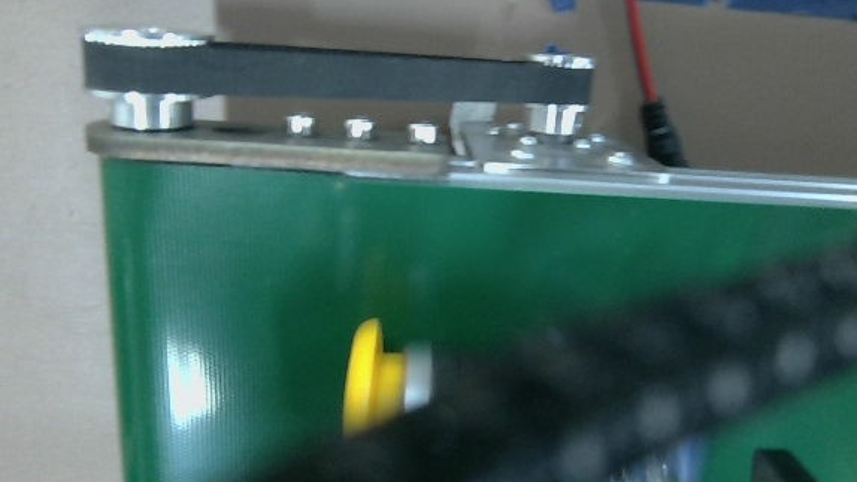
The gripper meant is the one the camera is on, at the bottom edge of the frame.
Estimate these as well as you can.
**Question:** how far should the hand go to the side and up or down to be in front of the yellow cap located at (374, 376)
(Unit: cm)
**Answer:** left: 3.7; up: 2.2

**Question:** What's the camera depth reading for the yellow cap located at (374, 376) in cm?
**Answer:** 16.0

